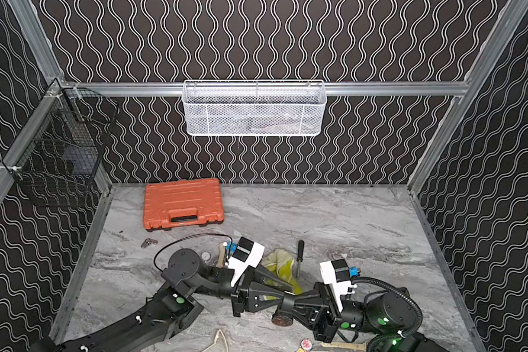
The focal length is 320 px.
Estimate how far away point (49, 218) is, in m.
0.918
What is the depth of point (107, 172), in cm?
122.8
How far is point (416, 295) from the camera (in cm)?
95.1
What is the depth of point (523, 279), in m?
0.760
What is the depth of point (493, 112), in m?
0.875
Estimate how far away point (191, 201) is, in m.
1.130
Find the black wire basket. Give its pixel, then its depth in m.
(56, 160), 0.960 m
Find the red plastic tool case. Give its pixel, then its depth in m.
(198, 202), 1.127 m
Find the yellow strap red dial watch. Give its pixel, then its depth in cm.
(306, 345), 85.7 cm
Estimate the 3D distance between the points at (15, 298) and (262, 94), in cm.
83.9
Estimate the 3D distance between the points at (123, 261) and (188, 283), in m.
0.548
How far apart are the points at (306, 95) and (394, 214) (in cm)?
53.7
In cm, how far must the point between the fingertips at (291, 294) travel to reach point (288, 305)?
2.6
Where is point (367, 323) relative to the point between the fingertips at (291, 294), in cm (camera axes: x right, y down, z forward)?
14.2, 5.4, 0.3
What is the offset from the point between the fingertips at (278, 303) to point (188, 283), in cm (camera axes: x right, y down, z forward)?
-16.2, -4.4, -3.8
